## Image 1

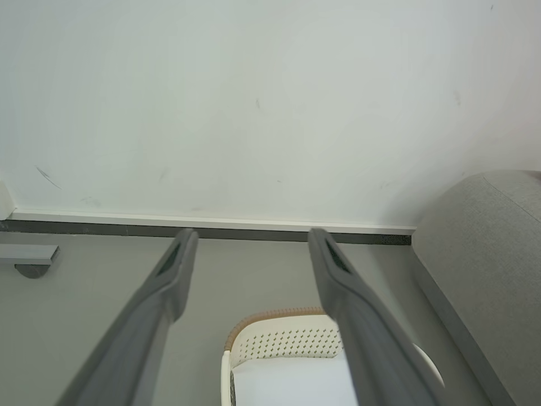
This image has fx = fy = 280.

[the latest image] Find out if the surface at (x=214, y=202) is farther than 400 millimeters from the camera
Yes

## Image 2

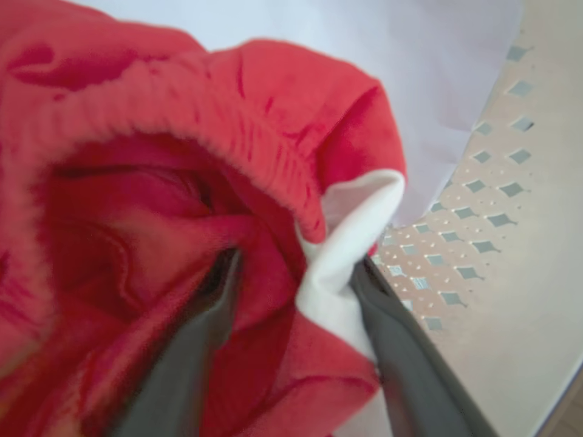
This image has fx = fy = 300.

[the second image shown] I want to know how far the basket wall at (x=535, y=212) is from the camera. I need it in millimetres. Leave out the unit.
105

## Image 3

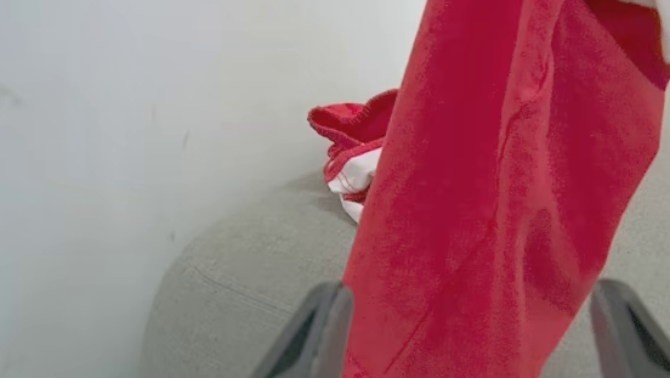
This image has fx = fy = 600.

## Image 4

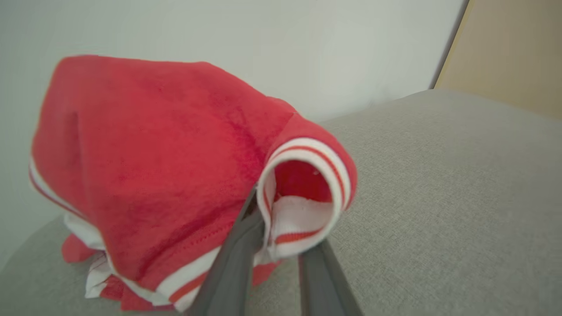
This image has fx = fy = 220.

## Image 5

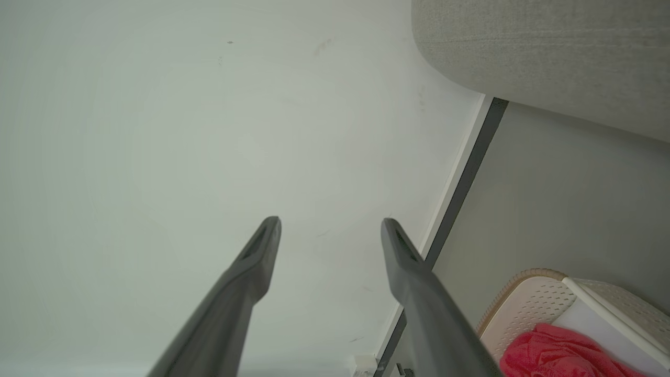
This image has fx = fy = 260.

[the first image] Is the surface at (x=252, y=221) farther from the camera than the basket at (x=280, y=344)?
Yes

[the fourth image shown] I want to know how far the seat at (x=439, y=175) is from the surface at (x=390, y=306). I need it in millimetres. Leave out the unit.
150

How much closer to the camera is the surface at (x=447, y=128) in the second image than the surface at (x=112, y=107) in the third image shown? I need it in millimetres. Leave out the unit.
427

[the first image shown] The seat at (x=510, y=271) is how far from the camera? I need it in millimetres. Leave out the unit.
474

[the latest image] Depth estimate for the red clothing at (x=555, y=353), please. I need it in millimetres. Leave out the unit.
343

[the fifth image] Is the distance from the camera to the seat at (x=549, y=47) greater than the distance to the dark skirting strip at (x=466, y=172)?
No

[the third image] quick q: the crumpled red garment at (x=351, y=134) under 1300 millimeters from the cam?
Yes

